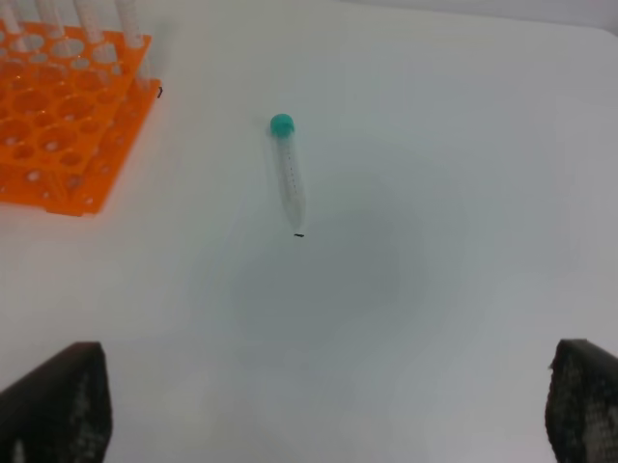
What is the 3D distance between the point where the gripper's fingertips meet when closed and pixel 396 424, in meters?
0.269

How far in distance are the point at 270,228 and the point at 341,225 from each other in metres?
0.057

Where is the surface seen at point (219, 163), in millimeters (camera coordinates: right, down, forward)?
(-77, -64, 513)

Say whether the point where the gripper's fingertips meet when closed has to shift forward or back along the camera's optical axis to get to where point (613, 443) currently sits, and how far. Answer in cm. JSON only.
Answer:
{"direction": "back", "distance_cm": 2.1}

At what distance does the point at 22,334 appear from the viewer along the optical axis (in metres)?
0.404

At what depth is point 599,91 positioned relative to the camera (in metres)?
0.590

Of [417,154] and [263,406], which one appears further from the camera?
[417,154]

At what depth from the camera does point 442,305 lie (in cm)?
42.5

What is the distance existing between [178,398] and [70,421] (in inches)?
11.35

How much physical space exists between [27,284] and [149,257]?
0.087 metres

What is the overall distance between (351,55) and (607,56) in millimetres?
275

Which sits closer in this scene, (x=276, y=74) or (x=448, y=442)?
(x=448, y=442)

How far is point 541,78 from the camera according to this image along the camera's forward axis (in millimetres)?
601

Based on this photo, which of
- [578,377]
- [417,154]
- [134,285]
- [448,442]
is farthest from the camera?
[417,154]

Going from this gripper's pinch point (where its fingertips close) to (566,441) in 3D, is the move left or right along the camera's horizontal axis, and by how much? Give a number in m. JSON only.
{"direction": "right", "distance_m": 0.046}

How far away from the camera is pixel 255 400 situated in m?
0.377

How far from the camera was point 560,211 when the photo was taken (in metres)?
0.485

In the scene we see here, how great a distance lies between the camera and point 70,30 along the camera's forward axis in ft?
1.574

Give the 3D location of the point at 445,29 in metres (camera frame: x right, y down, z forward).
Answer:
(0.156, -0.231, 0.657)

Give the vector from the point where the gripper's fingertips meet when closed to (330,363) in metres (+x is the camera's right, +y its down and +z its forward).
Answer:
(0.012, 0.056, 0.275)

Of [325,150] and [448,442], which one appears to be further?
[325,150]

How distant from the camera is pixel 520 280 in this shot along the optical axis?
1.446ft

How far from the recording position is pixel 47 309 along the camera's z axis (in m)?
0.417

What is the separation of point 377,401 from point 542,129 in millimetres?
321

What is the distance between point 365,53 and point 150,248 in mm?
325

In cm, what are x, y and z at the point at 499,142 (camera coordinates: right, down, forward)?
(17.8, -8.6, 53.8)

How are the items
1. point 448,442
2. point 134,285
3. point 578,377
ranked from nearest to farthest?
point 578,377, point 448,442, point 134,285
